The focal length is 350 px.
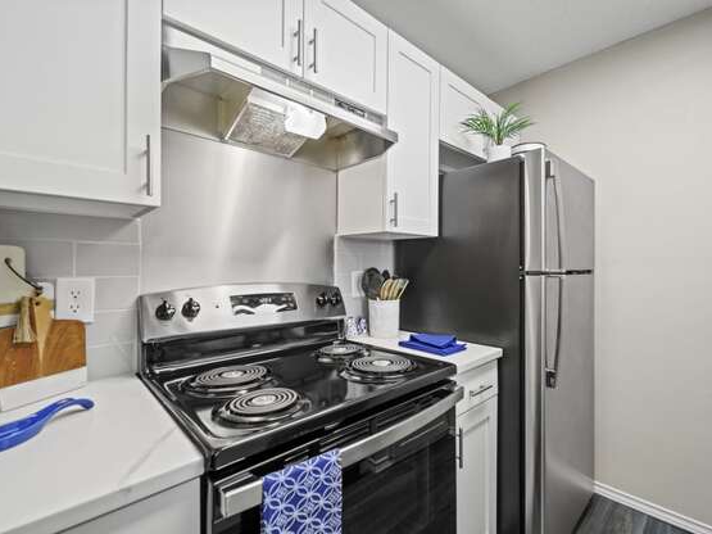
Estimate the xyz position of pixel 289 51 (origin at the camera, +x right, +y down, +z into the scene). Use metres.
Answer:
(-0.23, -0.76, 1.24)

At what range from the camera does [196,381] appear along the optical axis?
1.10m

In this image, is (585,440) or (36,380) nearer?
(36,380)

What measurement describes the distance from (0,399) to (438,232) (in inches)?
66.6

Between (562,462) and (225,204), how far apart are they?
192cm

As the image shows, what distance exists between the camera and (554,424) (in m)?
1.51

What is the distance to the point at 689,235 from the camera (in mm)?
1729

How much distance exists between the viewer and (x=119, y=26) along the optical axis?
36.3 inches

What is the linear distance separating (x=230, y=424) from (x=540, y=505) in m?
1.37

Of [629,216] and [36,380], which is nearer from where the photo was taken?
[36,380]

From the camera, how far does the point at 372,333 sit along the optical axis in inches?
71.3

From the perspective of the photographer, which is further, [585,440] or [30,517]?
[585,440]

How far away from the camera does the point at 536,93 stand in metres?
2.33

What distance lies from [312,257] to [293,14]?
968mm

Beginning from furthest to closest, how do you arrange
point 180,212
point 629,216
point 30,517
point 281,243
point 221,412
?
point 629,216
point 281,243
point 180,212
point 221,412
point 30,517

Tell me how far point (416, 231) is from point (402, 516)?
3.79 feet

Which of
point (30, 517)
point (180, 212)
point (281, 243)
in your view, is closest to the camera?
point (30, 517)

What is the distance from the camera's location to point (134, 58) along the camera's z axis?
94 cm

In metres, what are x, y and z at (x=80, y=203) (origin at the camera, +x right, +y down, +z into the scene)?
(-0.73, -0.17, 0.96)

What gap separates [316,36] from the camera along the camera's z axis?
1.29 metres

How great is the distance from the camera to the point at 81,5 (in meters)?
0.87

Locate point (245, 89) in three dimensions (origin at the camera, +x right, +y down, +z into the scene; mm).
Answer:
(-362, -589, 1169)

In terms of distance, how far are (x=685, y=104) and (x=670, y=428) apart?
1.73m
